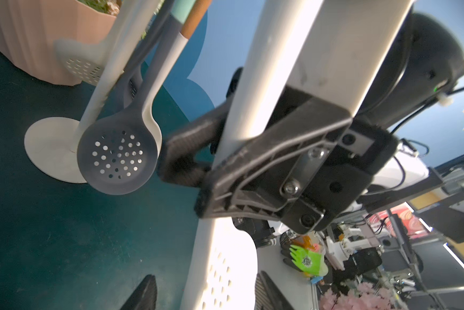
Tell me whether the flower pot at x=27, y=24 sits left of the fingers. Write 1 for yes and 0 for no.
1

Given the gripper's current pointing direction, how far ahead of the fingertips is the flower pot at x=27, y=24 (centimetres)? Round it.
29 centimetres

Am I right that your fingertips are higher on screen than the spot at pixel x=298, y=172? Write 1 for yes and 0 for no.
0

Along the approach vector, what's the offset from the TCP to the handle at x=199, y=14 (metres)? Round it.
0.15 metres

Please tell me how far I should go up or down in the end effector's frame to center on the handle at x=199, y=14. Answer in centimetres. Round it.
up 14 centimetres

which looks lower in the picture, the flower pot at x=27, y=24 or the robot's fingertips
the robot's fingertips

